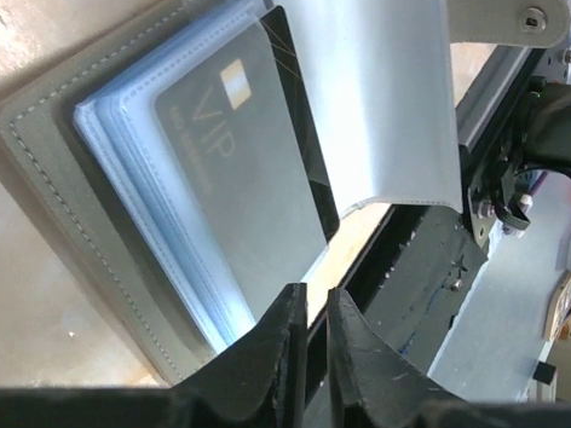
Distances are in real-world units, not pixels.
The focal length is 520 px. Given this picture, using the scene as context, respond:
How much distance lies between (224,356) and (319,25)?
0.350ft

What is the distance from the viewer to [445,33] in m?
0.160

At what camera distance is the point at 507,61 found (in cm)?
34.1

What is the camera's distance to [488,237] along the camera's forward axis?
1.250ft

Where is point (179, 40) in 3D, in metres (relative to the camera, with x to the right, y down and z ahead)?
(-0.026, -0.043, 0.132)

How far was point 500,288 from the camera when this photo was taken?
1.500 feet

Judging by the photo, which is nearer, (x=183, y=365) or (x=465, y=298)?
(x=183, y=365)

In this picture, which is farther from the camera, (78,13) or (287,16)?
(287,16)

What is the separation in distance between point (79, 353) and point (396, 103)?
12.5cm

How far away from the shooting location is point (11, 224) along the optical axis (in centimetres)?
12.0

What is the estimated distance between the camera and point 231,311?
15.8cm

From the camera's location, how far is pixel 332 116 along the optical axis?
0.575ft

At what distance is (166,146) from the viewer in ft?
0.417

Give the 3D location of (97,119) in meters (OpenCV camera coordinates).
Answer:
(-0.040, -0.020, 0.116)

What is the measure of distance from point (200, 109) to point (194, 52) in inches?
0.53

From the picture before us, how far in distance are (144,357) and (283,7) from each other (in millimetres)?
109

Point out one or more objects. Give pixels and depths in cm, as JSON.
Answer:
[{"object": "dark grey credit card", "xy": [240, 173], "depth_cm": 15.0}, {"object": "silvery sleeve", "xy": [385, 76], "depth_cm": 17.3}]

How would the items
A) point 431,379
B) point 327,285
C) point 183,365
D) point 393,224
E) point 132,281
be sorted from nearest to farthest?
point 431,379
point 132,281
point 183,365
point 327,285
point 393,224
